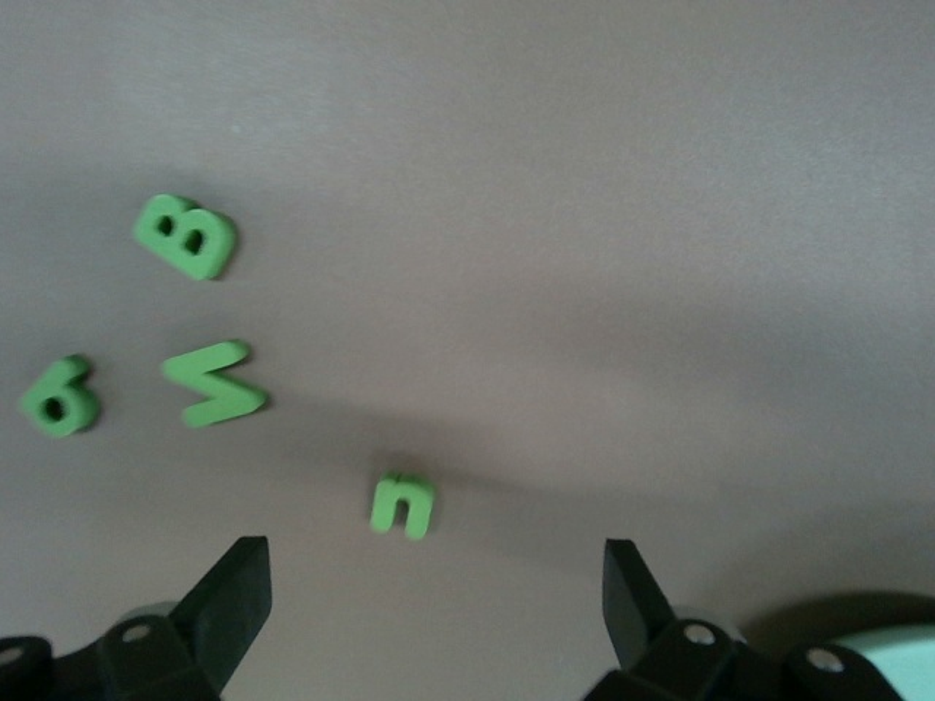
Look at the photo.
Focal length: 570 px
Question: Gripper needs to face the green letter at pixel (60, 405). What's the shift across and up/down in millimetres?
Answer: Move 164 mm to the left and 35 mm up to align with the green letter at pixel (60, 405).

Question: In gripper-forward terms, how far away is the green letter at pixel (60, 405) from the tips in millimetres?
Answer: Estimated 77 mm.

